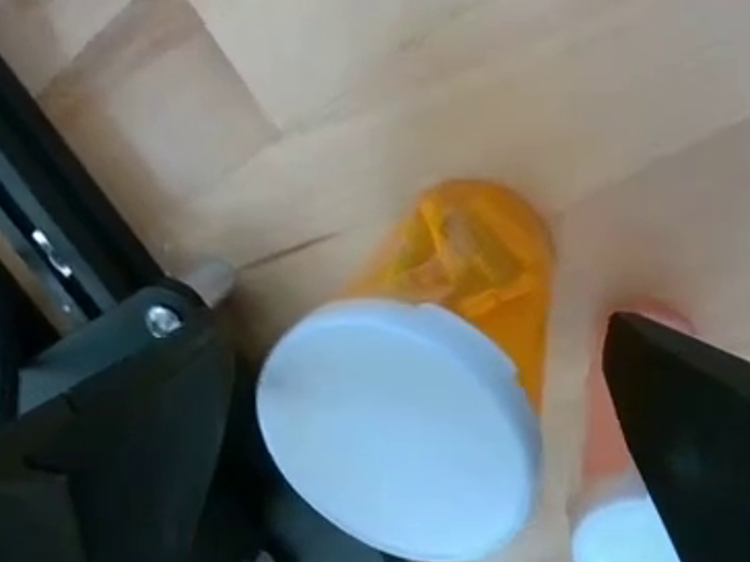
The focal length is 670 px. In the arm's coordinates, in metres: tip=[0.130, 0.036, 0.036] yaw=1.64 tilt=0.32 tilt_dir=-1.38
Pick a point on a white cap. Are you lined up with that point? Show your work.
White cap: pixel (400, 427)
Going straight down, the gripper lands at: (417, 352)
Offset right in the picture ≈ 0.001 m
Offset up in the picture ≈ -0.004 m
Picture right, in the arm's axes = (cos(yaw), sin(yaw)) = (cos(1.64), sin(1.64)) = (-0.069, 0.998)
Picture up, in the arm's axes = (-sin(yaw), cos(yaw)) = (-0.998, -0.069)
Move = offset right × picture right + offset up × picture up = 0.001 × (-0.069, 0.998) + (-0.004) × (-0.998, -0.069) = (0.004, 0.001) m
New position = tip + move = (0.130, 0.036) + (0.004, 0.001) = (0.134, 0.037) m
Distance to move = √(0.004² + 0.001²) = 0.004 m
Lined up (within 0.02 m)? 0.004 < 0.02, so yes
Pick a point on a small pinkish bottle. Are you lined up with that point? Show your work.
Small pinkish bottle: pixel (627, 542)
Going straight down, the gripper lands at: (417, 352)
Offset right in the picture ≈ 0.036 m
Offset up in the picture ≈ -0.023 m
Picture right, in the arm's axes = (cos(yaw), sin(yaw)) = (cos(1.64), sin(1.64)) = (-0.069, 0.998)
Picture up, in the arm's axes = (-sin(yaw), cos(yaw)) = (-0.998, -0.069)
Move = offset right × picture right + offset up × picture up = 0.036 × (-0.069, 0.998) + (-0.023) × (-0.998, -0.069) = (0.020, 0.038) m
New position = tip + move = (0.130, 0.036) + (0.020, 0.038) = (0.150, 0.074) m
Distance to move = √(0.020² + 0.038²) = 0.043 m
Lined up (within 0.02 m)? 0.043 ≥ 0.02, so no
